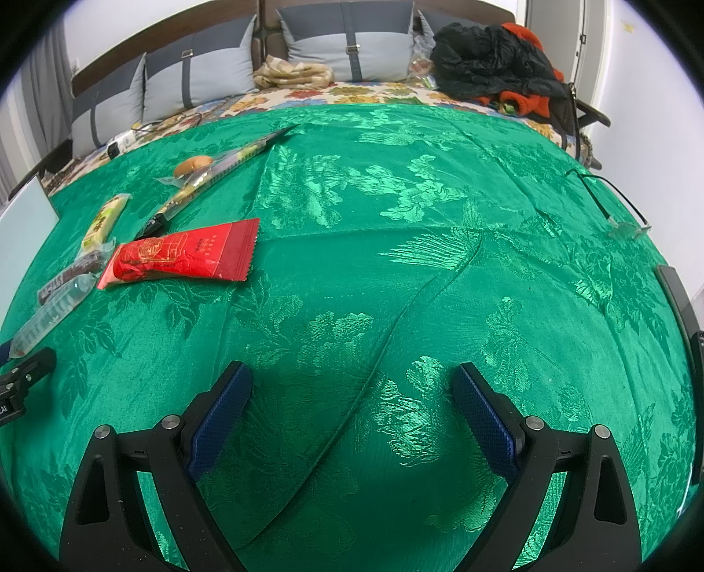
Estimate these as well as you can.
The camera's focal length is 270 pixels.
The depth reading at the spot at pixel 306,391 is 0.11m.
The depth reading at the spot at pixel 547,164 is 0.27m.
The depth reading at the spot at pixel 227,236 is 0.14m.
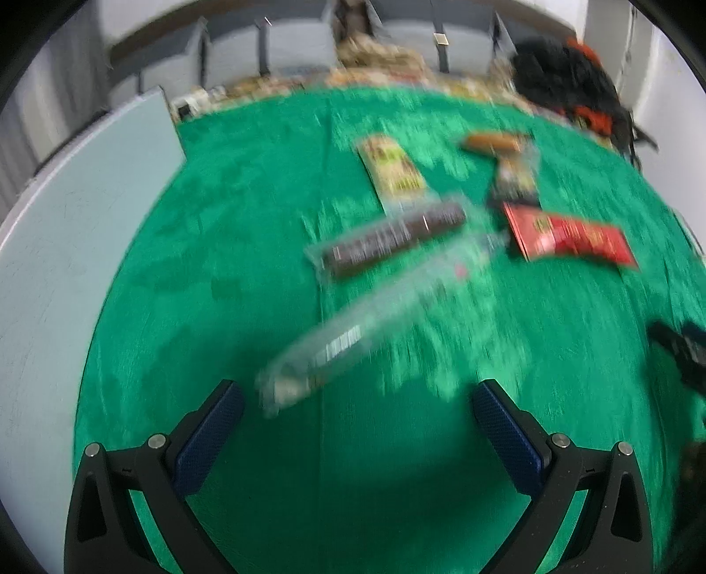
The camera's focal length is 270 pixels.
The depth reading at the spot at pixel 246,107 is 0.32m.
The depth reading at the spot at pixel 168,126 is 0.19m.
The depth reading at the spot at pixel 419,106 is 0.29m.
